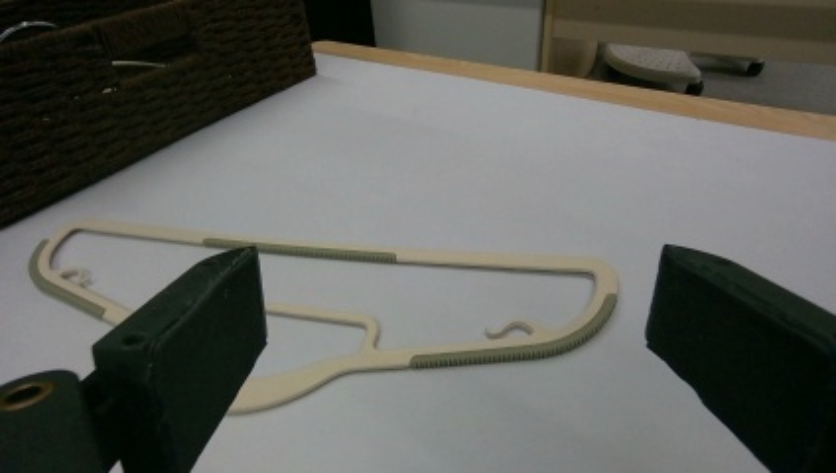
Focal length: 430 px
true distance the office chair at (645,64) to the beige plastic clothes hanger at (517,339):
71.4in
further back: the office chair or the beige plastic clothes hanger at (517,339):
the office chair
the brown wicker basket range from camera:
14.9in
